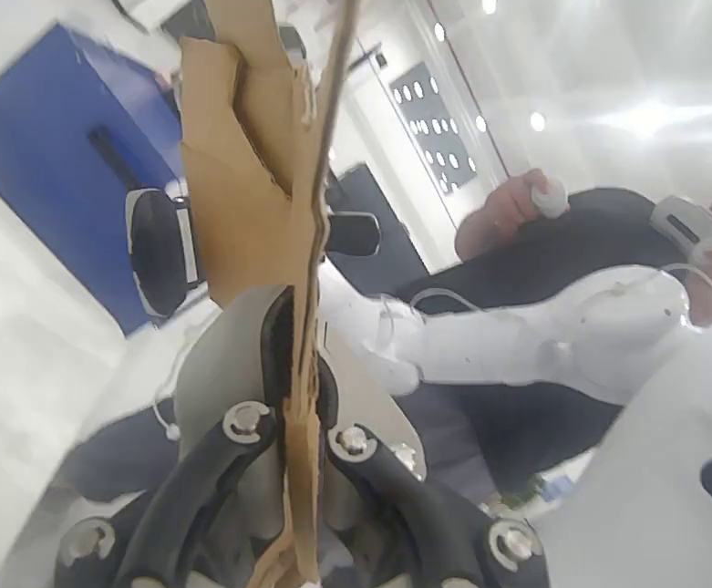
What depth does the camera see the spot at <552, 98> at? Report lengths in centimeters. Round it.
567cm
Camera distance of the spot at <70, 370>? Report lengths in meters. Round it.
0.47m
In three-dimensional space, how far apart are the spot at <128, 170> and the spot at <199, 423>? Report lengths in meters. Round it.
0.62m
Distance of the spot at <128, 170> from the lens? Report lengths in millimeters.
605mm
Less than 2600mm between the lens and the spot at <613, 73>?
no
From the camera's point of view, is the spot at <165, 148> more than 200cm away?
no
